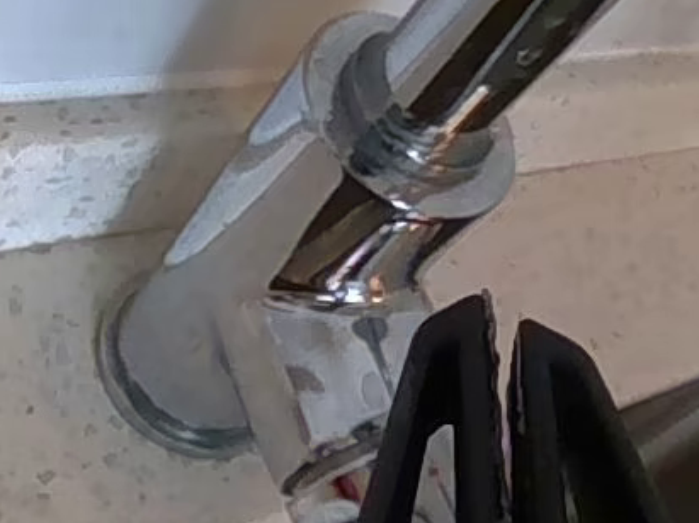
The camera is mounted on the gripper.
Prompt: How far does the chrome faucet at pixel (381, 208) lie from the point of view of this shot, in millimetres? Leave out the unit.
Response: 221

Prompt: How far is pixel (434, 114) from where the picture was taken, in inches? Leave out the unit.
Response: 8.6

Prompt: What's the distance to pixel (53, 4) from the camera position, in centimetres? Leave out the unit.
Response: 23.5

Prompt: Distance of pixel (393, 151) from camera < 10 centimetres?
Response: No.

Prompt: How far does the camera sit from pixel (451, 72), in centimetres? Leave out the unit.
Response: 21.1

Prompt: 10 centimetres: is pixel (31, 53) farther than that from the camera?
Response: Yes.

